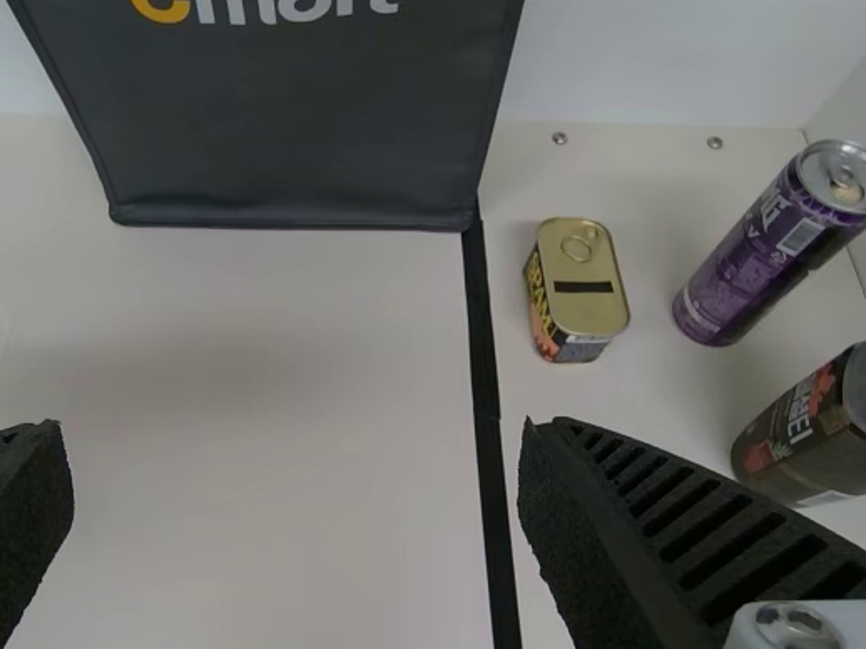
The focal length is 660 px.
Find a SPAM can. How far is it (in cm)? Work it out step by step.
Location: (577, 296)
Edges: (563, 218), (587, 362)
Size in the image = sqrt((587 - 563)**2 + (362 - 218)**2) = 146 px
Real size ~ 10.9 cm
Distance from the camera = focal length * real size / size in the image = 660 * 10.9 / 146 = 49.3 cm
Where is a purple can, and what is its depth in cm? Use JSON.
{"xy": [818, 204], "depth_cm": 36.9}
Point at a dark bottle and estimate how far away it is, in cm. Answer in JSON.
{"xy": [806, 454], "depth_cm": 38.0}
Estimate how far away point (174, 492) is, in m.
0.445
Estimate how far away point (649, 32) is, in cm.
51.6
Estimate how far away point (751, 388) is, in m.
0.485
